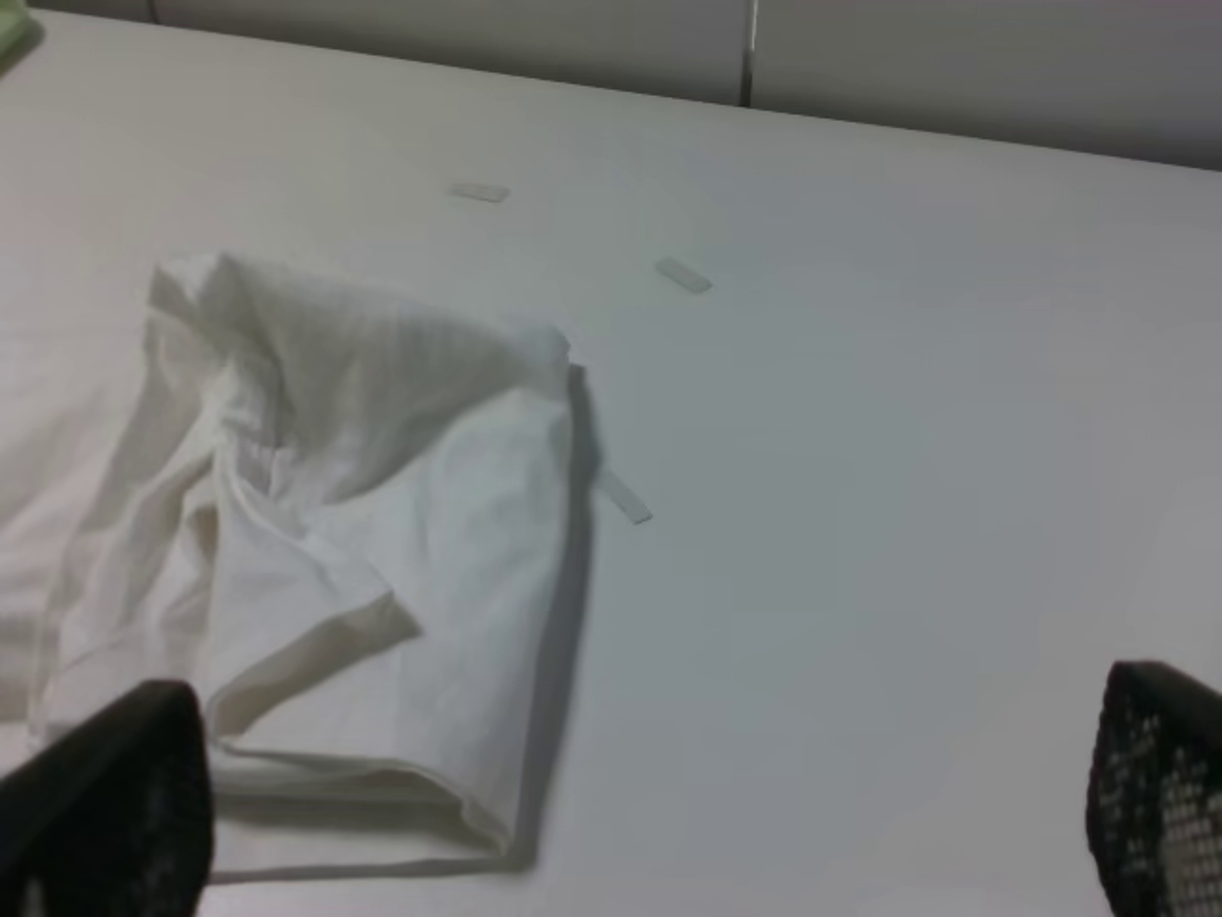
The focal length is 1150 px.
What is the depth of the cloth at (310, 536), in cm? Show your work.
Actual size ≈ 21.5 cm
Edges: (251, 873), (355, 288)
Size in the image = sqrt((355 - 251)^2 + (873 - 288)^2) = 594 px
Distance from the camera = focal length * actual size / size in the image = 1150 * 21.5 / 594 = 41.6 cm
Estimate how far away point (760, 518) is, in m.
0.459
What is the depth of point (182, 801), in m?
0.113
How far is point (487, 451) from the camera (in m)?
0.448
